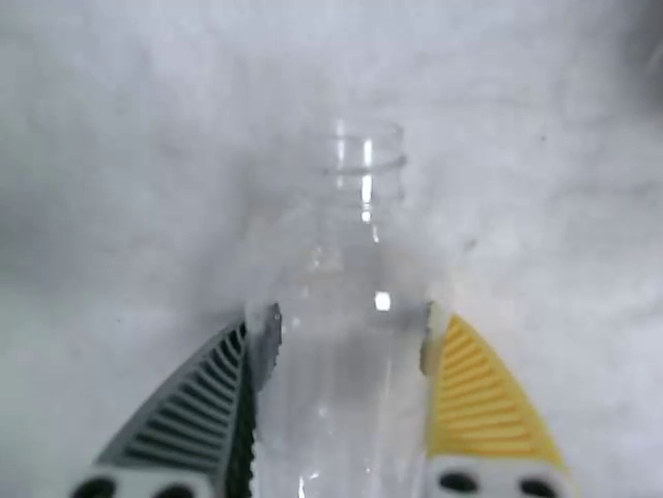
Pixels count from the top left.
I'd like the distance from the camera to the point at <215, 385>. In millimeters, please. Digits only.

114

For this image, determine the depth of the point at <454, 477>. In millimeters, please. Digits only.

86

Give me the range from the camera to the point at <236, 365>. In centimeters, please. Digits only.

12.2

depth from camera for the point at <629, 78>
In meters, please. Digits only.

0.108

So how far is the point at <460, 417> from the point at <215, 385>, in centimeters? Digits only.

5.7

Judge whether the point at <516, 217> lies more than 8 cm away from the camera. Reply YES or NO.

YES.

